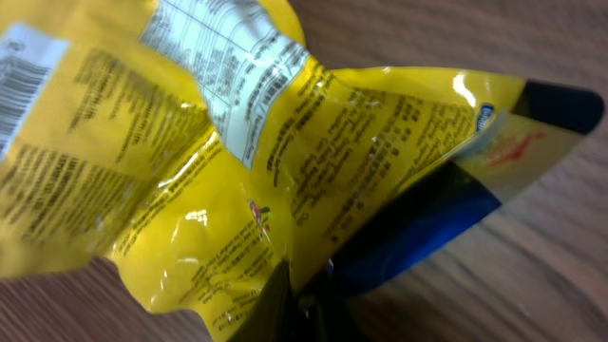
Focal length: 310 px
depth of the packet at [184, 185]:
0.11 m
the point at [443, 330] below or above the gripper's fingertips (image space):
Below
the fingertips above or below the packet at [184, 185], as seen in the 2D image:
Below
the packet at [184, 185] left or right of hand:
Left
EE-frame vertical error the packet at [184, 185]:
0.02 m up
